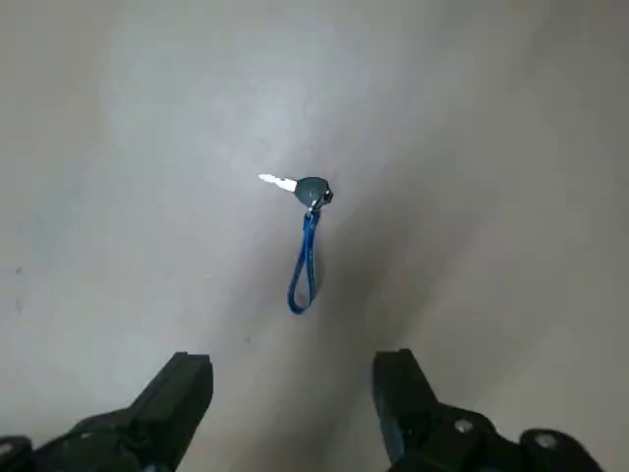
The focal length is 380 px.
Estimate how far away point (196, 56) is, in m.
0.319
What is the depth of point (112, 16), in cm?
31.1
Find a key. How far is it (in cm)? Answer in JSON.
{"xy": [311, 191], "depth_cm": 33.9}
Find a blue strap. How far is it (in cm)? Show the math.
Pixel: (311, 218)
Edges: (298, 314), (313, 211)
Size in pixels = √((313 - 298)² + (314 - 211)²) = 104 px
Real size ≈ 10.0 cm
Distance = focal length × real size / size in pixels = 380 × 10.0 / 104 = 36.5 cm
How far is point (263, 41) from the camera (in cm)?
31.7
